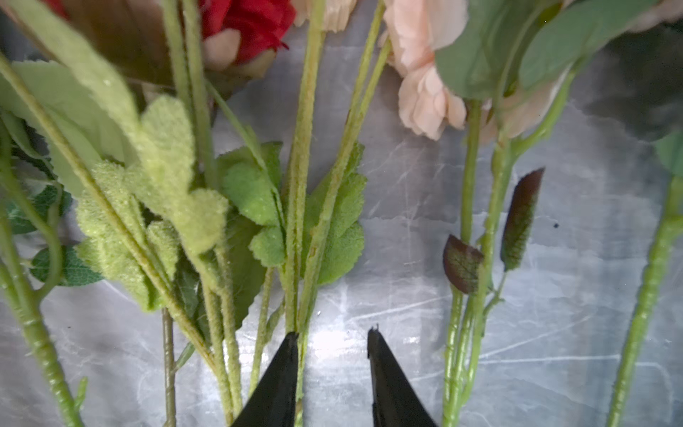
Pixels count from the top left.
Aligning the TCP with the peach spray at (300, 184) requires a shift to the left.
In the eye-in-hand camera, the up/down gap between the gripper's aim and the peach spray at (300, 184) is 0.054 metres up.
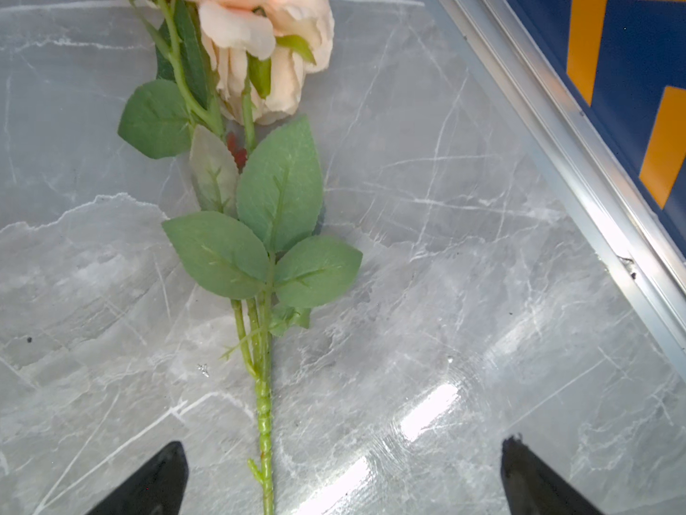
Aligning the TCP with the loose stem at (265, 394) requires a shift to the left.
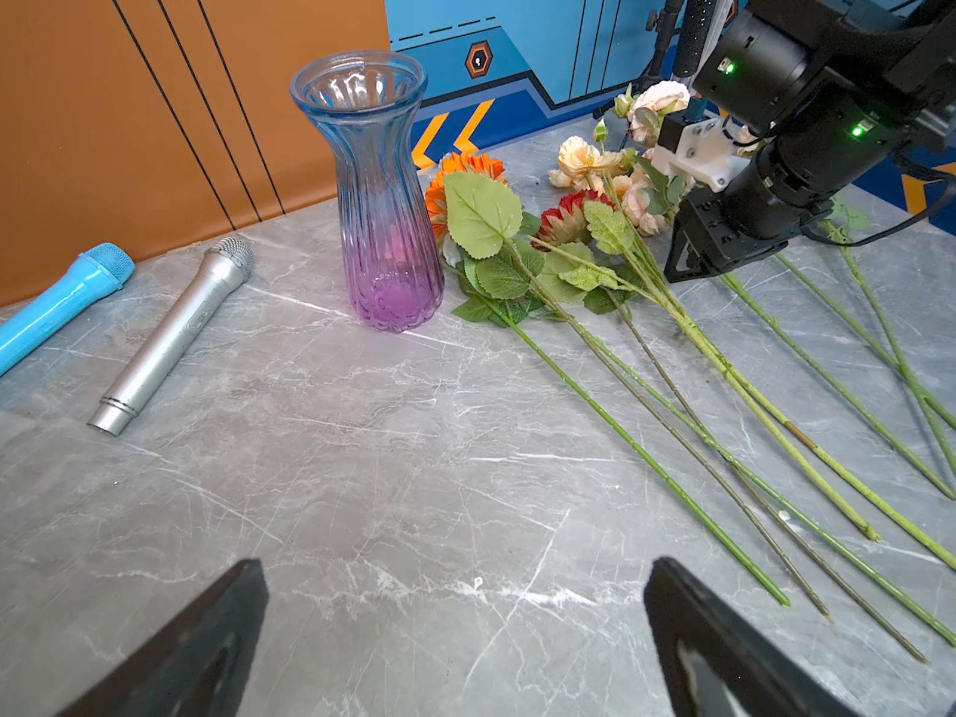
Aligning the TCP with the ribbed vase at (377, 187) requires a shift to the left.
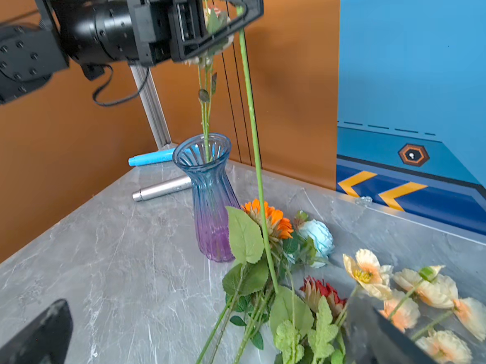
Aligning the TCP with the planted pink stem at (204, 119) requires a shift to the left.
